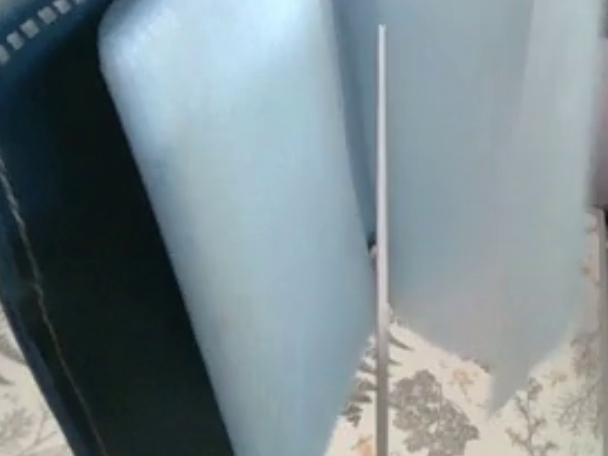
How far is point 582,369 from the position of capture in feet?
2.118

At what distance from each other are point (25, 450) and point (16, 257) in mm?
398

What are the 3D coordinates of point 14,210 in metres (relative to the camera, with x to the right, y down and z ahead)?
(-0.035, -0.002, 0.122)

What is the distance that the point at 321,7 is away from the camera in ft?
0.523

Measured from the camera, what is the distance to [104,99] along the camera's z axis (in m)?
0.128

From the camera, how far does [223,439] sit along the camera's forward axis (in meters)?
0.172

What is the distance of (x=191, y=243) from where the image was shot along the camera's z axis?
0.439 ft

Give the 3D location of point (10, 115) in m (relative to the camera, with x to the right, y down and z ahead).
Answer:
(-0.034, -0.013, 0.115)

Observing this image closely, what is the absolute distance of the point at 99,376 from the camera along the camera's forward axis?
0.144 m

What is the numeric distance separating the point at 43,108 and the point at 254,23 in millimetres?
36

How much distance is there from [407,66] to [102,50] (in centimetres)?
6.8

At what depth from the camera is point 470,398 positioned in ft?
1.956

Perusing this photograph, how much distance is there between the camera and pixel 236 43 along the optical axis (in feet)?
0.451

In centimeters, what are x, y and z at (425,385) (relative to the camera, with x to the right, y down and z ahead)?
(7.6, 9.8, 59.7)

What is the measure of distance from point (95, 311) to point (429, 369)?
0.490m

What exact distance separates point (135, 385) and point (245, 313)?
21 millimetres

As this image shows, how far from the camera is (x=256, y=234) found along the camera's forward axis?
0.146m
